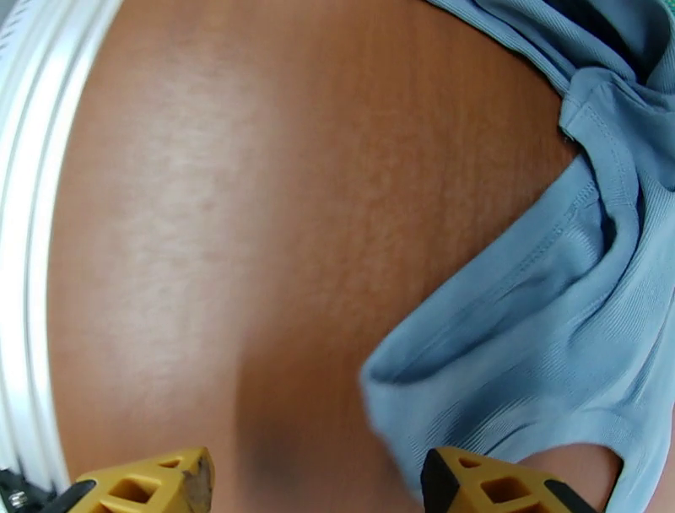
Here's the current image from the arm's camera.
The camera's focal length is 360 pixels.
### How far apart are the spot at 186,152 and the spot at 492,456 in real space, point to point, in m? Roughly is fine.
0.18 meters.

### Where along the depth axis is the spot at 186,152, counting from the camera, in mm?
118 millimeters.

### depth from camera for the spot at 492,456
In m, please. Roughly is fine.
0.13 meters.

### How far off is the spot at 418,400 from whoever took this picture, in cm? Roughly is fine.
13 centimeters.

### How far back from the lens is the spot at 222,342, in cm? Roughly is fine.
12 centimeters.

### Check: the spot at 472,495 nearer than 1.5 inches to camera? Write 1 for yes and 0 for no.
0

